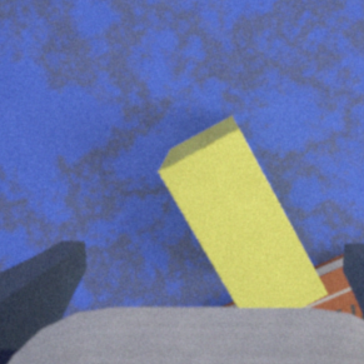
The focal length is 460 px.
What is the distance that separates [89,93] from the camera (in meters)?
0.27

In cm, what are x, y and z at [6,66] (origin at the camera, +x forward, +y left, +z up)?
(26.7, 9.8, 6.5)

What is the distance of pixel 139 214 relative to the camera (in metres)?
0.28

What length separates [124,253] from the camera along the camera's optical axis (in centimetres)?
28.9

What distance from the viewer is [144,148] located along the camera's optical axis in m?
0.27

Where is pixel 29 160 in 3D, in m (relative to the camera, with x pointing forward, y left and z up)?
(0.279, 0.089, 0.013)

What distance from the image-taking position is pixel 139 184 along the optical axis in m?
0.28

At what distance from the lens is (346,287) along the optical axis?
0.27m

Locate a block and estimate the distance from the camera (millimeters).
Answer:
(239,220), 212 millimeters

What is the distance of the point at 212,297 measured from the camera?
0.29 metres

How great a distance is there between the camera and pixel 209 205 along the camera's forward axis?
0.21 metres

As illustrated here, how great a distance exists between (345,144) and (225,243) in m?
0.10
